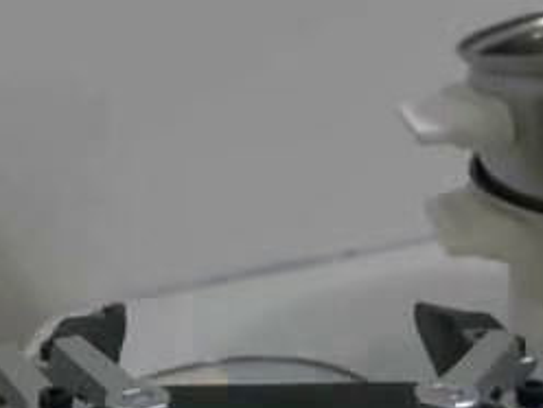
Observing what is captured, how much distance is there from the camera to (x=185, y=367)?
1.940 feet

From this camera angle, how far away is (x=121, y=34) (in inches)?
27.50

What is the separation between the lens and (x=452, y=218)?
0.401 metres

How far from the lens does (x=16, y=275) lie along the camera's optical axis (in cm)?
77.1

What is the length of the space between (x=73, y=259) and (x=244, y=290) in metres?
0.190

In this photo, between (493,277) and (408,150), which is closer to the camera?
(493,277)

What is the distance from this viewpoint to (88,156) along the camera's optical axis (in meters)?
0.733

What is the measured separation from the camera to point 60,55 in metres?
0.705

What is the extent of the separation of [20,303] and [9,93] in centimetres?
22.9

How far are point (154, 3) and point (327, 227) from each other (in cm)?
28.3

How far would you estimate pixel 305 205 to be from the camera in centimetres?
74.3

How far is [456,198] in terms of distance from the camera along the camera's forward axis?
418mm

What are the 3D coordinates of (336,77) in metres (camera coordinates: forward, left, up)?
(0.708, -0.062, 0.124)

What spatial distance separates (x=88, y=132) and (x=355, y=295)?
31.0cm

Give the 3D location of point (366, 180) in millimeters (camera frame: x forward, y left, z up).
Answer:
(736, -95, 24)

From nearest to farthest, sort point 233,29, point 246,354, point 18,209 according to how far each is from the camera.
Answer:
1. point 246,354
2. point 233,29
3. point 18,209

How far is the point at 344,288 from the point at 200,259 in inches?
6.47

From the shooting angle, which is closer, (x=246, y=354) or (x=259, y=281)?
(x=246, y=354)

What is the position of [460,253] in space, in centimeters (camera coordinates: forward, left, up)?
(38.1, -9.7, -2.5)

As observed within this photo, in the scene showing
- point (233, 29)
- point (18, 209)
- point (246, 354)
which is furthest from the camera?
point (18, 209)

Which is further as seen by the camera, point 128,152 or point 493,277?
point 128,152

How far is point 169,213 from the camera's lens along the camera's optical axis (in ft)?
2.455

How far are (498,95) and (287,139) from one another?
1.265 feet
